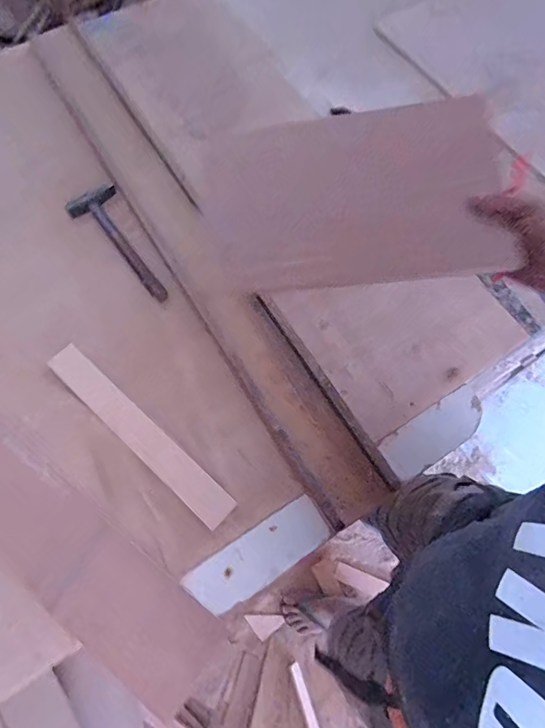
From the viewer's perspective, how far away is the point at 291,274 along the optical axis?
675 millimetres

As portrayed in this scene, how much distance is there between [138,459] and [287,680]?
0.93 metres

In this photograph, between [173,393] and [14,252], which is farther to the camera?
[14,252]

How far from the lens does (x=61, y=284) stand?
77.4 centimetres

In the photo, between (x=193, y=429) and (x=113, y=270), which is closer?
(x=193, y=429)

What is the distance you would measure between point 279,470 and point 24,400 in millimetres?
415

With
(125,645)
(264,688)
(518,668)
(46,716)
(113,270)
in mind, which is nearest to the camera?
(518,668)

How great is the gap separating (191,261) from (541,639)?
2.248ft

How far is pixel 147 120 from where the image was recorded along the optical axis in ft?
2.97

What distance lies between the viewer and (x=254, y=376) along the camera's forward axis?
0.69m

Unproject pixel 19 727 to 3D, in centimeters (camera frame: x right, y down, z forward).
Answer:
(-61.0, 87.4, 103.5)

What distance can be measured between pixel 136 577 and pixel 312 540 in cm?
25.1

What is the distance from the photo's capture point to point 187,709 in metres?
1.14

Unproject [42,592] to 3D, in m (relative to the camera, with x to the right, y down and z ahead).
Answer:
(-0.318, 0.315, 0.592)

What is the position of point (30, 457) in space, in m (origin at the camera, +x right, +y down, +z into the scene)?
(-0.366, 0.141, 0.649)

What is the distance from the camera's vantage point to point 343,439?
655mm

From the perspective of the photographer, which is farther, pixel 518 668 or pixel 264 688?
pixel 264 688

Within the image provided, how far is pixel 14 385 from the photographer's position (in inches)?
26.96

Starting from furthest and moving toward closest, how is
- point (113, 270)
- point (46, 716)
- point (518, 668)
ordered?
point (46, 716), point (113, 270), point (518, 668)

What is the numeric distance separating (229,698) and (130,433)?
3.107 feet

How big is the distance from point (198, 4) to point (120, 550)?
117.1cm

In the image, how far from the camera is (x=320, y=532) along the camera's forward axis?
2.014 feet

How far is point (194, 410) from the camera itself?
2.264 ft
